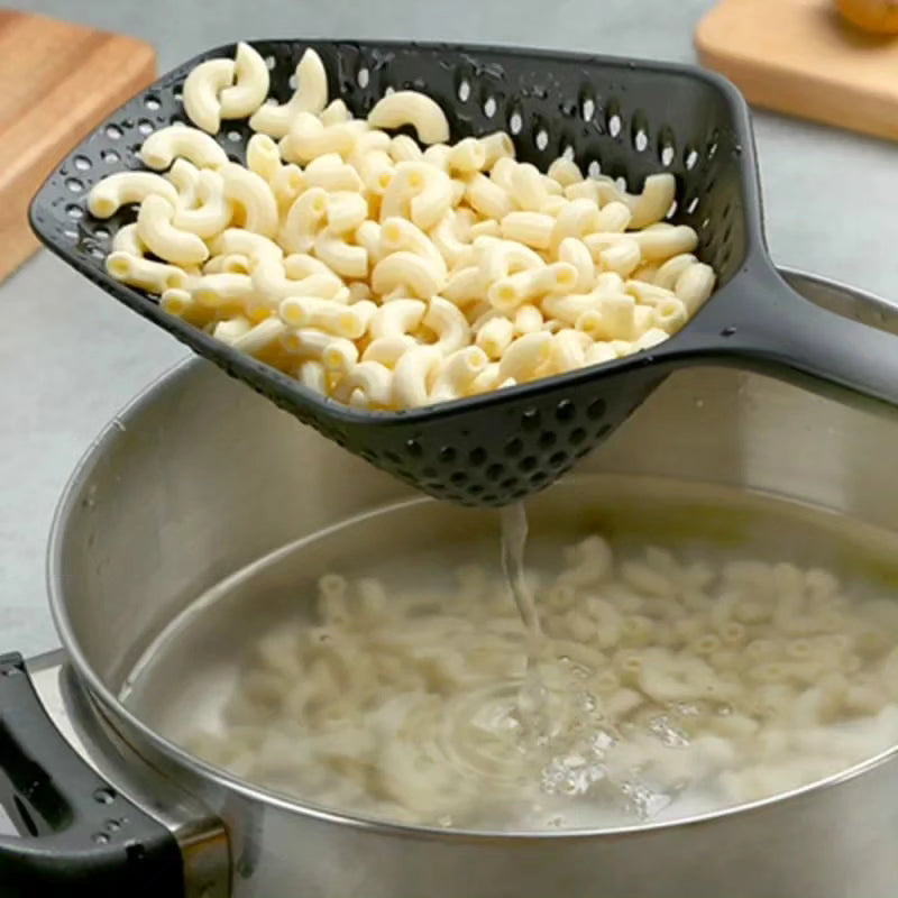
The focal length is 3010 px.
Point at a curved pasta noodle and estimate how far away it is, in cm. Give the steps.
Location: (127, 192)
Edges: (88, 200), (171, 183)
Apparent span = √((171 - 88)² + (200 - 183)²) = 85 px
Actual span ≈ 1.8 cm
Distance = focal length · actual span / apparent span = 3010 · 1.8 / 85 = 63.7 cm
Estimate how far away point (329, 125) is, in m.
0.659
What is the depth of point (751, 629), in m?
0.698
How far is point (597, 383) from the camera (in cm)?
56.5
